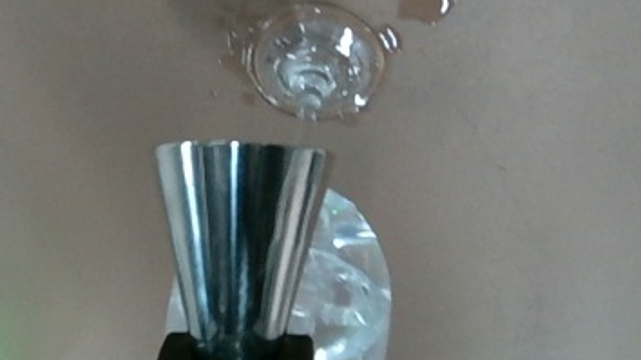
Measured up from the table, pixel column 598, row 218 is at 0.000 m.
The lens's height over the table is 0.287 m.
